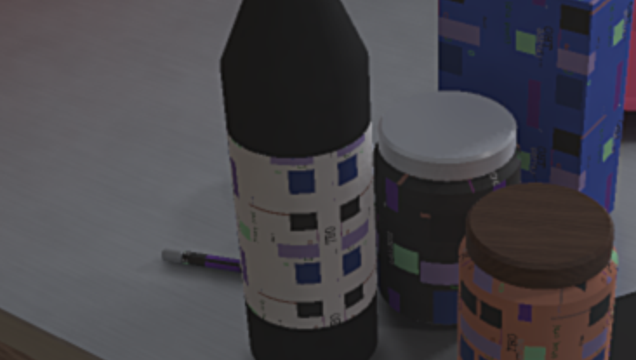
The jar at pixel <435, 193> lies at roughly 67 cm from the camera.
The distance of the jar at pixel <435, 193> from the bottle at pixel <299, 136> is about 10 cm.
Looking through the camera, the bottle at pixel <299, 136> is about 60 cm away.
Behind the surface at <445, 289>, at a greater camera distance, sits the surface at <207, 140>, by 21 cm.
